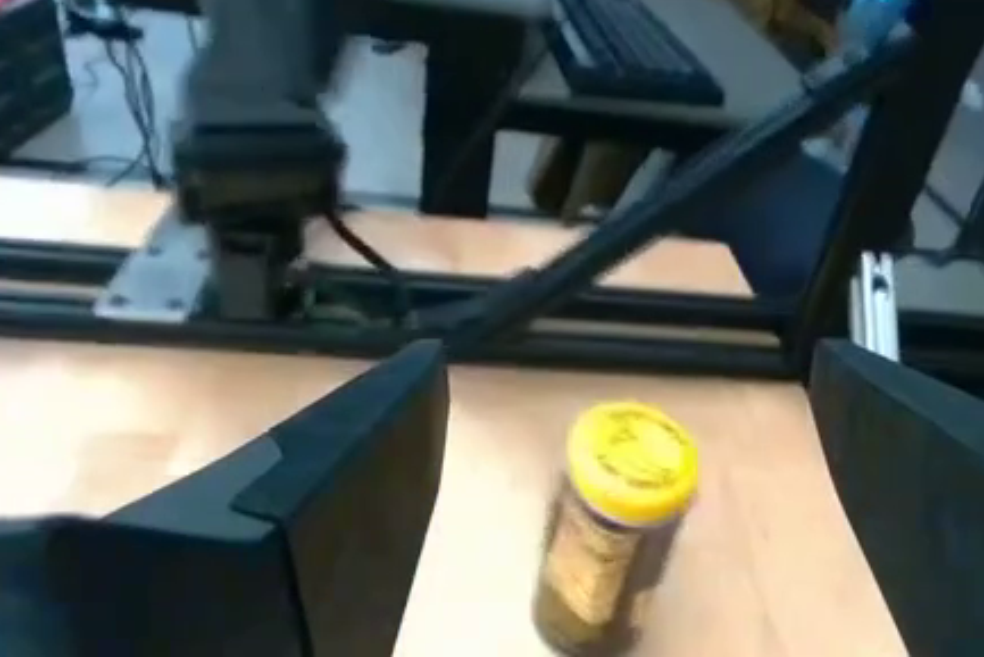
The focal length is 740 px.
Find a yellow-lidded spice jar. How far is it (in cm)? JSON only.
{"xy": [630, 478], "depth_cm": 26.1}
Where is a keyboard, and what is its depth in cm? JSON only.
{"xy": [621, 53], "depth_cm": 74.0}
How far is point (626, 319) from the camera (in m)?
0.51
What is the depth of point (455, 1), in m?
0.66
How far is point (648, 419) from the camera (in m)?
0.28
